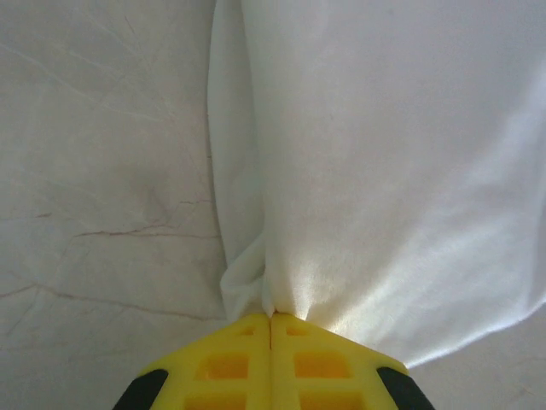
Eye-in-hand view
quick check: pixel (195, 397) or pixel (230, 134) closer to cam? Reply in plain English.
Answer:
Between pixel (195, 397) and pixel (230, 134), the one more in the foreground is pixel (195, 397).
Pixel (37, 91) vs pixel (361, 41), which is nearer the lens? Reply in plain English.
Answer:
Of pixel (37, 91) and pixel (361, 41), nearest the camera position is pixel (37, 91).
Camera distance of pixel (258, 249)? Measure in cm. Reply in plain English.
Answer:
As far as I can tell, pixel (258, 249) is 10.2 centimetres from the camera.
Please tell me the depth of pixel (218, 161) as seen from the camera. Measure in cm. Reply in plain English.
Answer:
Pixel (218, 161) is at a depth of 10.0 centimetres.
